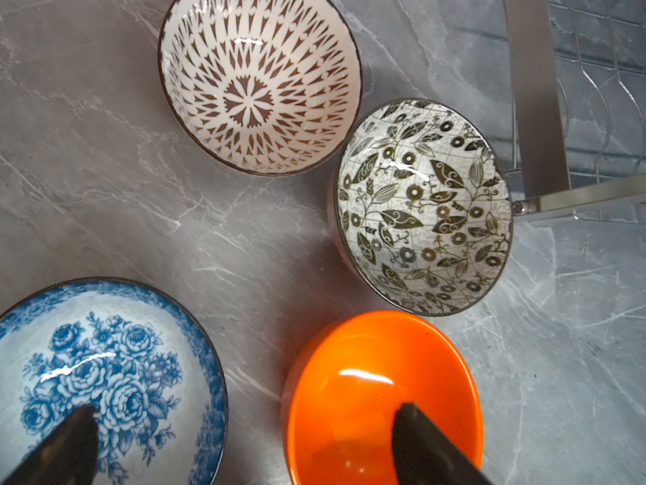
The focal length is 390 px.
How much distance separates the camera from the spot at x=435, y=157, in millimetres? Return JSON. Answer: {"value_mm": 275}
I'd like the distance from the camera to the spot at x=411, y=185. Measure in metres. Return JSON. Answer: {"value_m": 0.285}
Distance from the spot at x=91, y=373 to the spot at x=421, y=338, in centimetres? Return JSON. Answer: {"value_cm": 18.1}
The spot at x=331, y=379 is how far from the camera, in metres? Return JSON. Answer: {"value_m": 0.239}
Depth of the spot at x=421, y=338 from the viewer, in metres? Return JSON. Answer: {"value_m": 0.233}
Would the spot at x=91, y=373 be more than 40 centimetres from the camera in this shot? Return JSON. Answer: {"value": false}
